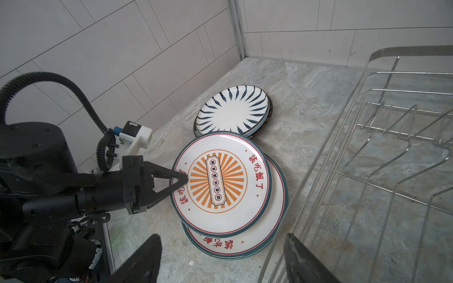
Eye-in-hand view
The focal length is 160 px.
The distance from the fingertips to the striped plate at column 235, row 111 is 38 centimetres.
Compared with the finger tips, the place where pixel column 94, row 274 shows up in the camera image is lower.
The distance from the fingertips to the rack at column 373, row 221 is 26 centimetres.
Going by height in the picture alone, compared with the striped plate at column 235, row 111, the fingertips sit lower.
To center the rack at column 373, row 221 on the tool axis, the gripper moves 22 centimetres to the right and 10 centimetres down.
